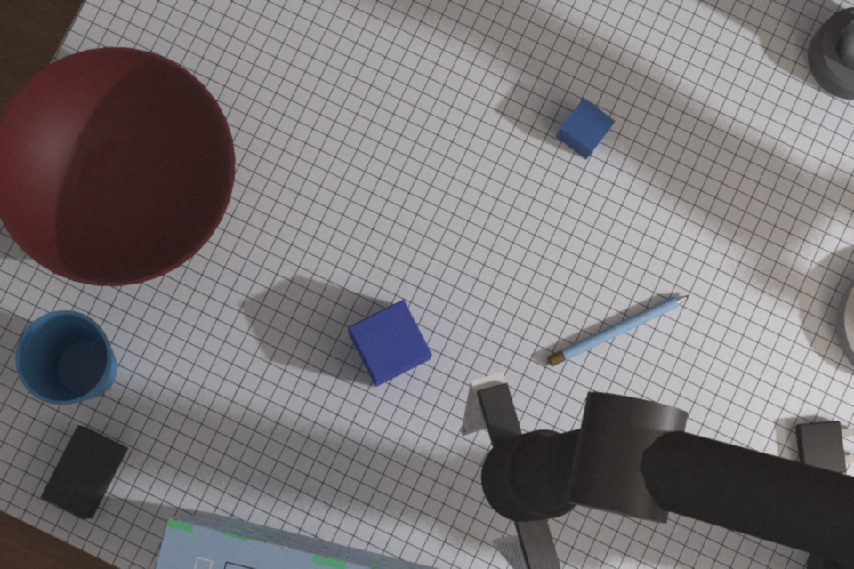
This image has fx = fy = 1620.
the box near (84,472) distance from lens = 1.28 meters
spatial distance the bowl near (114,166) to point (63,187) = 0.05 meters
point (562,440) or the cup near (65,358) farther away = the cup near (65,358)
